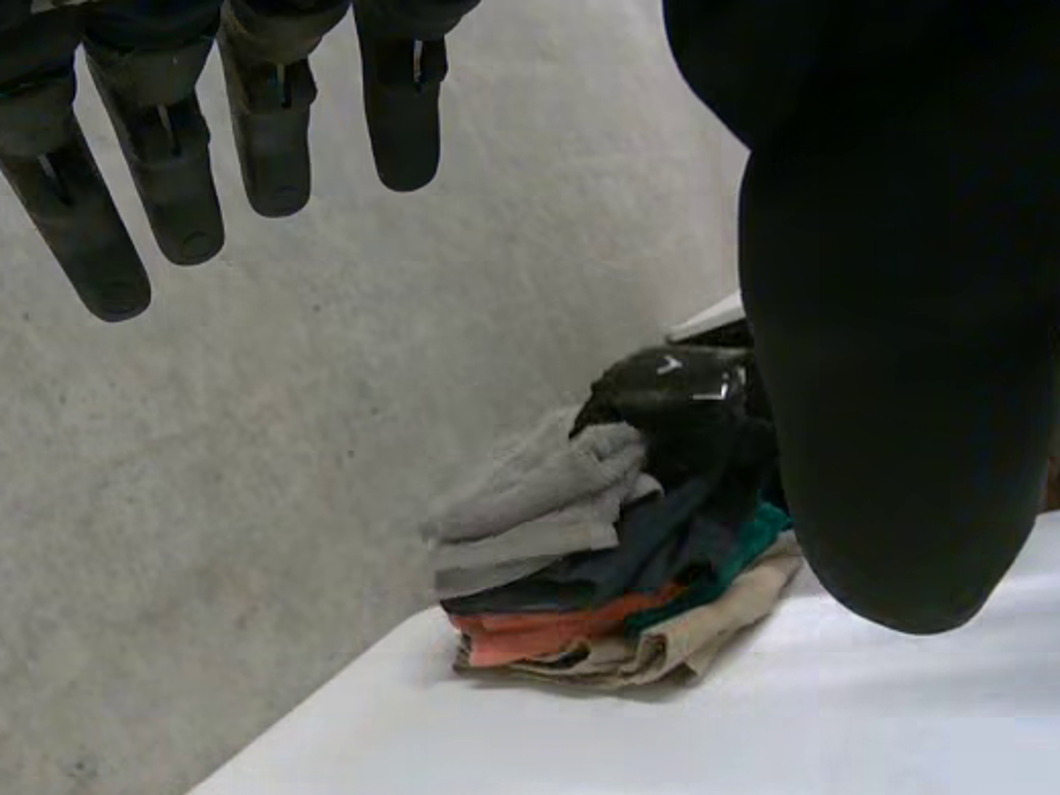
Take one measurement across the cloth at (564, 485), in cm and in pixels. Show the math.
Actual size ≈ 17.9 cm
Edges: (422, 534), (642, 459)
Size in the image = √((642 - 422)² + (534 - 459)²) = 232 px
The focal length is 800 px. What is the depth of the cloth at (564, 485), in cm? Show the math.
Distance from the camera = focal length × actual size / size in the image = 800 × 17.9 / 232 = 61.7 cm
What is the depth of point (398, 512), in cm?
100.2
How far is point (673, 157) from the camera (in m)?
1.935
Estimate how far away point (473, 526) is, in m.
0.600
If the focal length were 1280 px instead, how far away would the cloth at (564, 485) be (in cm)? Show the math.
Distance from the camera = focal length × actual size / size in the image = 1280 × 17.9 / 232 = 98.8 cm
